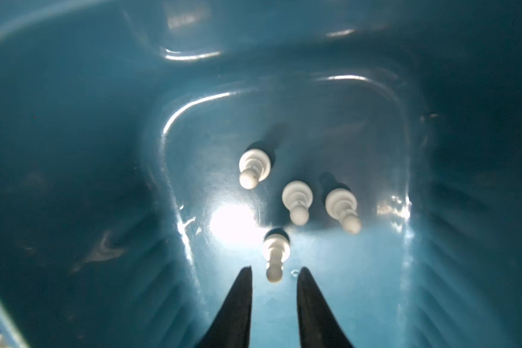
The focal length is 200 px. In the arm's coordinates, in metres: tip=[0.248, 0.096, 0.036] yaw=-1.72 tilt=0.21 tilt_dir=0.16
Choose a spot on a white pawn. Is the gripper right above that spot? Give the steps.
White pawn: pixel (276, 249)
Spot straight below the gripper: (274, 271)
Error right in the image: about 0.001 m
Error up in the image: about 0.001 m
Image right, in the arm's axes = (cos(yaw), sin(yaw)) = (cos(-1.72), sin(-1.72)) = (-0.149, -0.989)
Image up, in the arm's axes = (-sin(yaw), cos(yaw)) = (0.989, -0.149)
Move = error right * image right + error up * image up = 0.001 * (-0.149, -0.989) + 0.001 * (0.989, -0.149) = (0.001, -0.001) m
Target = tip + move = (0.248, 0.096) + (0.001, -0.001) = (0.249, 0.095) m
Length of the move = sqrt(0.001^2 + (-0.001)^2) = 0.001 m
Lined up (within 0.02 m)? 0.001 < 0.02, so yes
